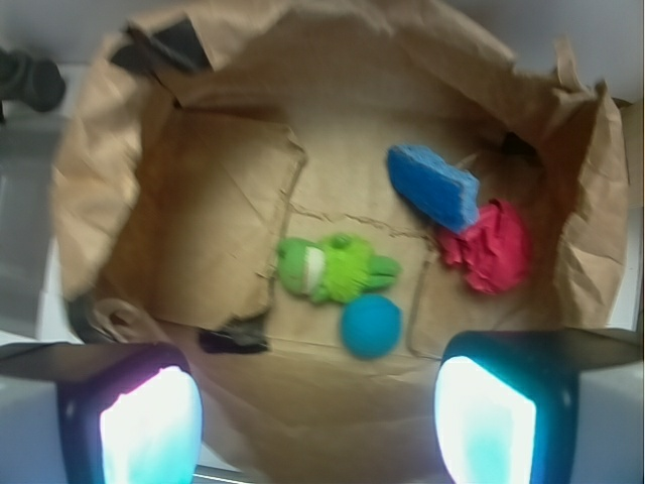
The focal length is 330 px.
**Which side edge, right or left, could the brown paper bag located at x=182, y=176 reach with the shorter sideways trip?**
left

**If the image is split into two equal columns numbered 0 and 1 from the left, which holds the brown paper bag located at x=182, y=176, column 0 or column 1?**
column 0

